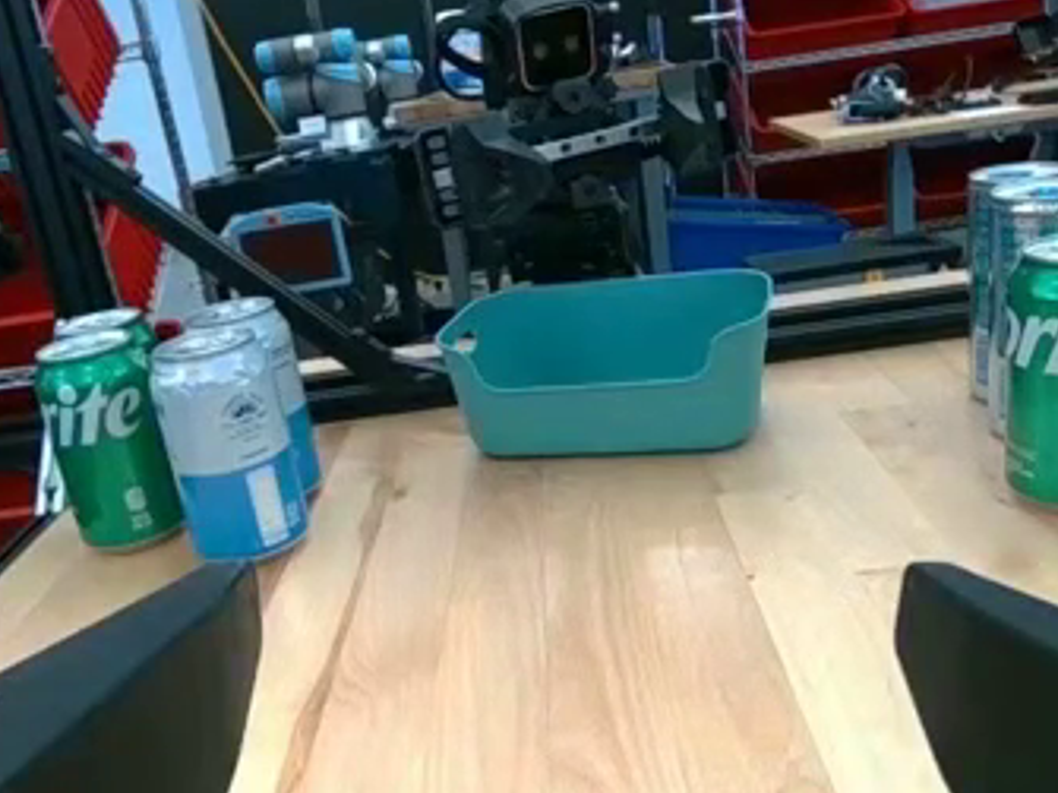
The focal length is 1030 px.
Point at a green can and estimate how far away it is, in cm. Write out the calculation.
Pixel: (93, 371)
Endpoints: (84, 337), (131, 547)
Size in pixels = sqrt((131 - 84)^2 + (547 - 337)^2) = 215 px
Real size ≈ 12.4 cm
Distance = focal length * real size / size in pixels = 1030 * 12.4 / 215 = 59.4 cm
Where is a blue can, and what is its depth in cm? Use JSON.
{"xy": [247, 314], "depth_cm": 58.3}
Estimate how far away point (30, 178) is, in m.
0.71
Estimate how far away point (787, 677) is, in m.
0.39
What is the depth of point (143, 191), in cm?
73.7
